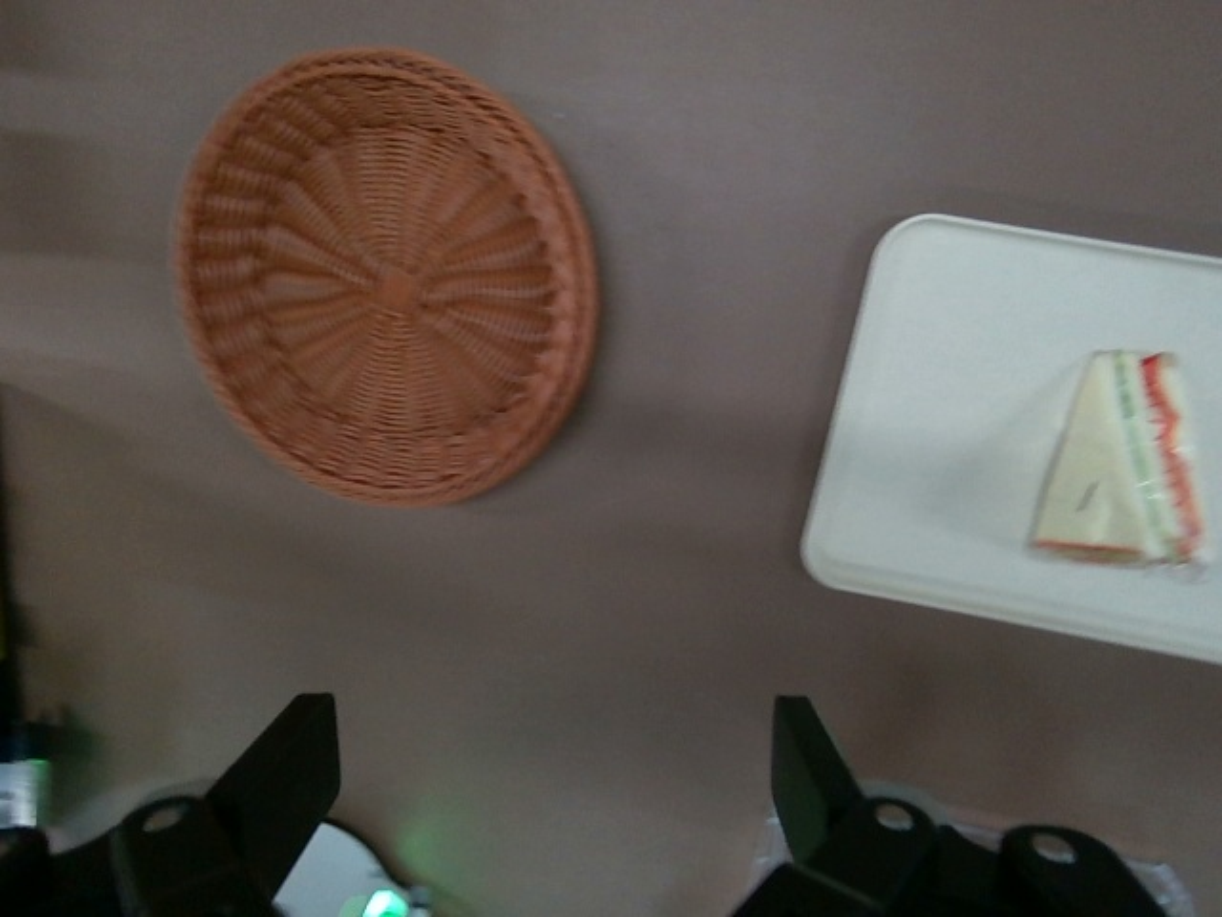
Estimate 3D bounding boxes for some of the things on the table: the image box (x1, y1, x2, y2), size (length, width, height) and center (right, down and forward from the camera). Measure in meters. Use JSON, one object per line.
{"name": "brown wicker basket", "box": [178, 50, 598, 506], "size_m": [0.284, 0.283, 0.058], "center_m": [-0.149, -0.114, 0.512]}

